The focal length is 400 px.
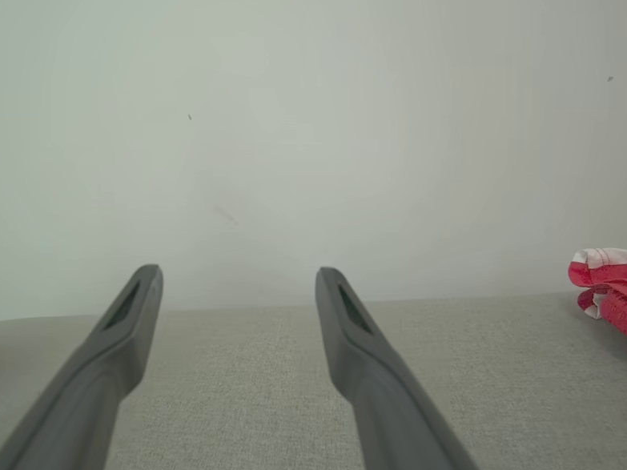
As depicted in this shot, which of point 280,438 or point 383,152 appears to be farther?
point 383,152

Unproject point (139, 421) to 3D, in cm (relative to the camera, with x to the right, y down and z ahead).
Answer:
(-13.4, 14.6, 29.2)

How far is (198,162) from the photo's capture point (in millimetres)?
608

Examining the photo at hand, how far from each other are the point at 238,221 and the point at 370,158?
228 millimetres

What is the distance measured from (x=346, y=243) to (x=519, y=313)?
0.271 m

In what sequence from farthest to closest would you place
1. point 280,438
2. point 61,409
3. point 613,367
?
1. point 613,367
2. point 280,438
3. point 61,409

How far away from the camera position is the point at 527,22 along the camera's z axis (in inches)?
20.14

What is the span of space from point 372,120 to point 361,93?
4.1cm

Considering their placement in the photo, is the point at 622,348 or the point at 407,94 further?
the point at 407,94

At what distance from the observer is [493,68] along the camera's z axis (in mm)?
533

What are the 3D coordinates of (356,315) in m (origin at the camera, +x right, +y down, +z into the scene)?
(0.010, 0.019, 0.097)

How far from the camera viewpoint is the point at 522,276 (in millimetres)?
631

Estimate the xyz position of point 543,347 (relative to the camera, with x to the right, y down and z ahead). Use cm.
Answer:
(18.5, 9.1, 35.6)

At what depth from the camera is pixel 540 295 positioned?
1.477ft

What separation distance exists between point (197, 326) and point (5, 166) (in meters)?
0.525

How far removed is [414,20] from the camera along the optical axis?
0.520m

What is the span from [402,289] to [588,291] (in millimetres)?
289

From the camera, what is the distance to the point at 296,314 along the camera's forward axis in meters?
0.451

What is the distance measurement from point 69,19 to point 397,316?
2.064 feet

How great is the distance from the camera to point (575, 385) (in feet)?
1.014

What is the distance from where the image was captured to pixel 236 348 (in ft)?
1.259

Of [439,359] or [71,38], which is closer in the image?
[439,359]

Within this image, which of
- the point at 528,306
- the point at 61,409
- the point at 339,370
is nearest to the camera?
the point at 61,409
